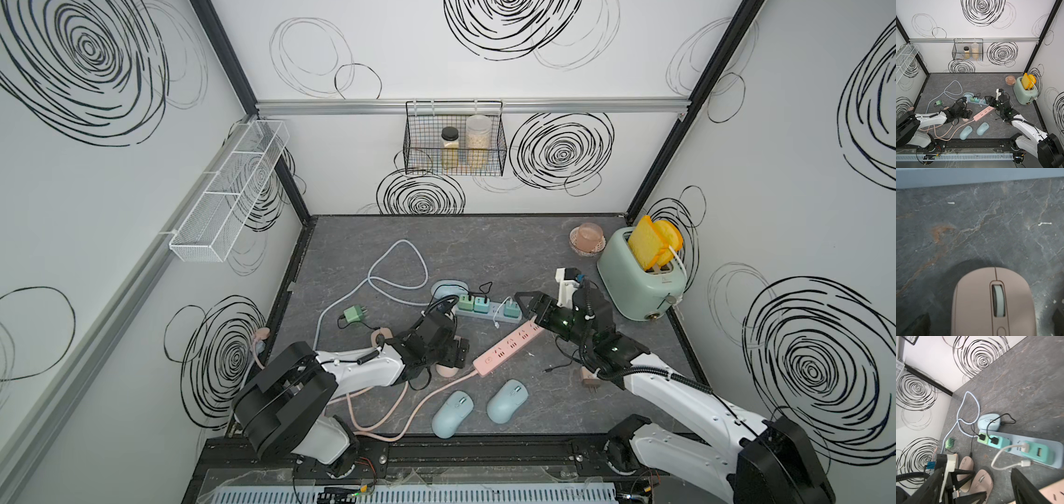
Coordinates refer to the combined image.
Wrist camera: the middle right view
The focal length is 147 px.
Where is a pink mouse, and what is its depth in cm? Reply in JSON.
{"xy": [993, 316], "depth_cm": 9.1}
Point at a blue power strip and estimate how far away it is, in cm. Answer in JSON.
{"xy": [986, 171], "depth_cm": 11.9}
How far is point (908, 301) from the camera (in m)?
0.108
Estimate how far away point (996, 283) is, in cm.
10.3
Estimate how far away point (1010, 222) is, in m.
0.138
